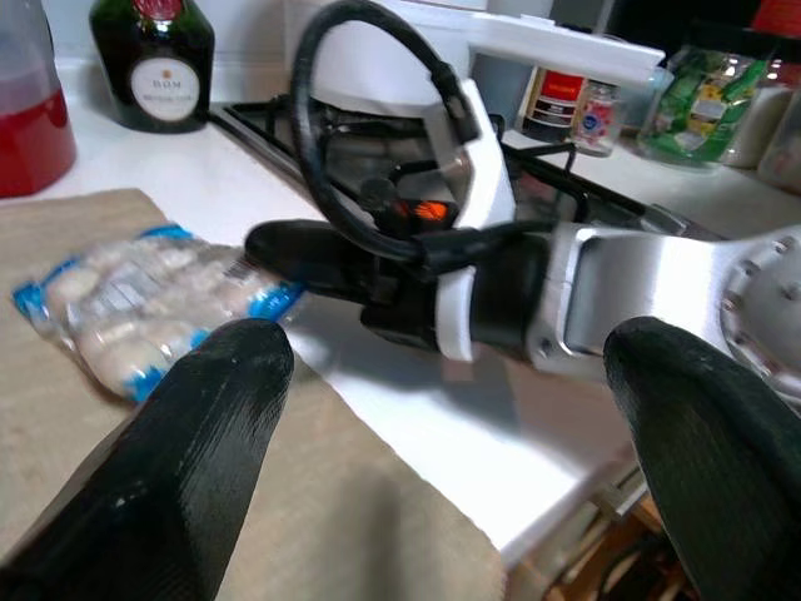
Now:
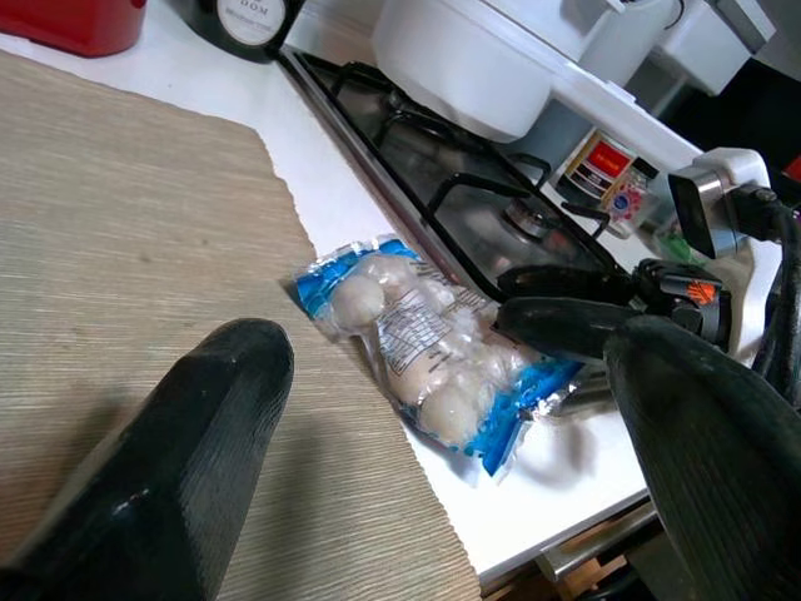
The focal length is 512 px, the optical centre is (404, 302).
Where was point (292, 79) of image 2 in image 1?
[228, 134]
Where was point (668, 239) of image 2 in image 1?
[654, 139]
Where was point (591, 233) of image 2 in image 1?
[563, 166]
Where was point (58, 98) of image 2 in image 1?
[11, 243]
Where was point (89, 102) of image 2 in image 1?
[40, 235]
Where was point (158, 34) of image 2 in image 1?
[93, 144]
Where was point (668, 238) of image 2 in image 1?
[653, 137]
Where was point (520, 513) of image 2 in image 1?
[527, 471]
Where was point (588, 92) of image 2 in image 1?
[505, 34]
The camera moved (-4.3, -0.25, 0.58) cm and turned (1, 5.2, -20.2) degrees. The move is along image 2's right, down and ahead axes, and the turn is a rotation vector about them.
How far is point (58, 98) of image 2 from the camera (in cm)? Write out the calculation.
In image 1: (11, 243)
Lens distortion: small
Corrected for the turn = (11, 243) rotated by (-1, -5.2, 20.2) degrees = (-18, 98)
Disparity in x = -18 - 58 = -76 px
Pixels from centre = -18 - 404 = -422 px
Depth = (focal length × move right - pixels from centre × move ahead) / disparity = (512 × (-4.3) - (-422) × 0.58) / (-76) = (-2201.6 - (-244.76)) / (-76) = -1956.84 / (-76) = 25.7 cm
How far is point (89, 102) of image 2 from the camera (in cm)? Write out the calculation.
In image 1: (40, 235)
Lens distortion: small
Corrected for the turn = (40, 235) rotated by (-1, -5.2, 20.2) degrees = (16, 102)
Disparity in x = 16 - 89 = -73 px
Pixels from centre = 16 - 404 = -388 px
Depth = (focal length × move right - pixels from centre × move ahead) / disparity = (512 × (-4.3) - (-388) × 0.58) / (-73) = (-2201.6 - (-225.04)) / (-73) = -1976.56 / (-73) = 27.1 cm
